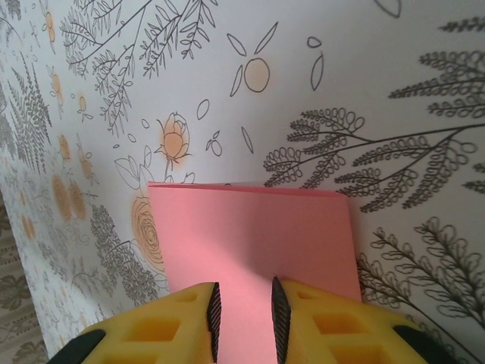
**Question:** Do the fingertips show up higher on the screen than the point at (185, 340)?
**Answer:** Yes.

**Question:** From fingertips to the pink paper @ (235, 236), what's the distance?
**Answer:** I estimate 0.8 inches.

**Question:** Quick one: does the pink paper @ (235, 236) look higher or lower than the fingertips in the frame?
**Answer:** The pink paper @ (235, 236) is higher in the frame.

